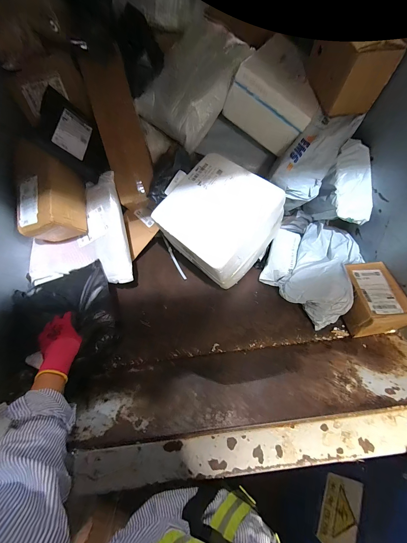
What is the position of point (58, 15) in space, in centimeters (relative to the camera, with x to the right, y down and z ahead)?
(-37.6, -66.2, 60.1)

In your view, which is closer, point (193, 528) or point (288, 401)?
point (193, 528)

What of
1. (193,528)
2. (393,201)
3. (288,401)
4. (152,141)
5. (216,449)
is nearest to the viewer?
(193,528)

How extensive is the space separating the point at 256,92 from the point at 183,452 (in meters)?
0.852

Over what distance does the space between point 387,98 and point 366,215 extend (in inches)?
10.60

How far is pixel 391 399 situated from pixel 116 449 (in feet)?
1.784

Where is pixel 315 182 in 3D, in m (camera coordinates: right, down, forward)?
(0.304, -0.241, 0.629)

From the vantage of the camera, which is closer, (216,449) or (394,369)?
(216,449)

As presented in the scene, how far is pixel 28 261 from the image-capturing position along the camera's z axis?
67.7cm

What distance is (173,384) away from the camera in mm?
536

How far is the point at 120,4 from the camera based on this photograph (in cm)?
59.0

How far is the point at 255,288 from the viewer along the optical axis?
0.710 metres

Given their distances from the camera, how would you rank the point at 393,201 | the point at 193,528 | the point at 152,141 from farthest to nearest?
the point at 152,141 > the point at 393,201 > the point at 193,528

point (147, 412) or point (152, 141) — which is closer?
point (147, 412)

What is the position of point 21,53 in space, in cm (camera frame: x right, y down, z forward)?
(-45.8, -55.0, 58.6)

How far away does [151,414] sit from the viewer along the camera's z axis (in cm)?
47.8

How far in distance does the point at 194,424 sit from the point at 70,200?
617mm

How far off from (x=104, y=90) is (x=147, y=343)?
0.677 metres

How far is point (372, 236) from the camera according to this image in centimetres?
66.4

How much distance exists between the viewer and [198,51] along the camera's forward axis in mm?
619

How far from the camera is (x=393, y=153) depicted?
1.847 ft

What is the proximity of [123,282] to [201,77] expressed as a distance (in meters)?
0.589

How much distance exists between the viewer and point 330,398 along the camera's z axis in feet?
1.563
